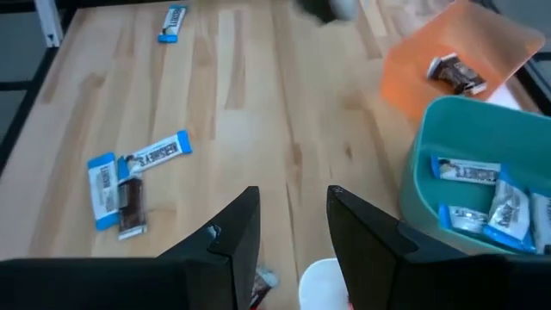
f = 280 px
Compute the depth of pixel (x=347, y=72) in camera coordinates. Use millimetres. About 427 mm
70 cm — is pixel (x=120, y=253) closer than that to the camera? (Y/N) Y
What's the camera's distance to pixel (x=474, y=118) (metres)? About 0.306 m
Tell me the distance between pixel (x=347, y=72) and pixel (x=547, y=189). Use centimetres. About 28.2 cm
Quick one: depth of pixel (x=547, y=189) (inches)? About 12.6 in
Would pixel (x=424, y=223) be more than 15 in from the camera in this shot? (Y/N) N
